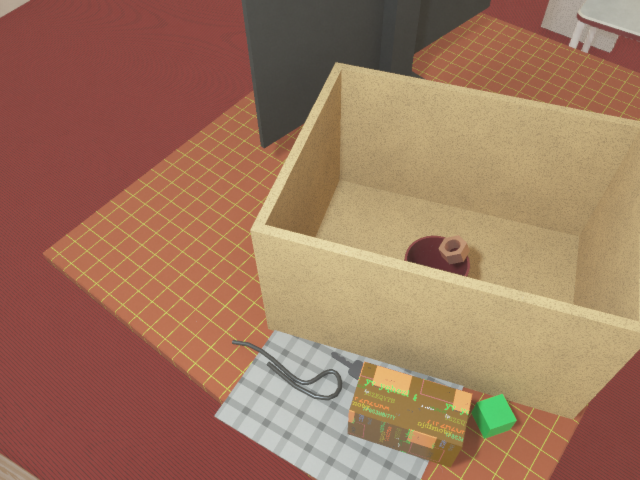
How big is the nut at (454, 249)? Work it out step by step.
Real span ≈ 3.5 cm
Opposite edges: (440, 252), (467, 247)
Span in pixels = √((467 − 440)² + (252 − 247)²) = 27 px
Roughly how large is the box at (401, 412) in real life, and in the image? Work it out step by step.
Real span ≈ 12.3 cm
Opposite edges: (353, 398), (464, 431)
Span in pixels = √((464 − 353)² + (431 − 398)²) = 116 px
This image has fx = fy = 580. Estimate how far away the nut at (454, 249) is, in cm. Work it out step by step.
Depth = focal length × real span ÷ span in pixels = 580 × 3.5 ÷ 27 = 75.2 cm
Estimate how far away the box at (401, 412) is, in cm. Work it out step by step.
Depth = focal length × real span ÷ span in pixels = 580 × 12.3 ÷ 116 = 61.5 cm
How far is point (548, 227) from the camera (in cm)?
88.1
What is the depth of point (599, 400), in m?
1.697
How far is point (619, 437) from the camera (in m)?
1.633
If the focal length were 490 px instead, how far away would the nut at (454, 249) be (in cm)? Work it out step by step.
Depth = focal length × real span ÷ span in pixels = 490 × 3.5 ÷ 27 = 63.5 cm
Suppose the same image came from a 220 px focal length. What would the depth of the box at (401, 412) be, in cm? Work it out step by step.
Depth = focal length × real span ÷ span in pixels = 220 × 12.3 ÷ 116 = 23.3 cm
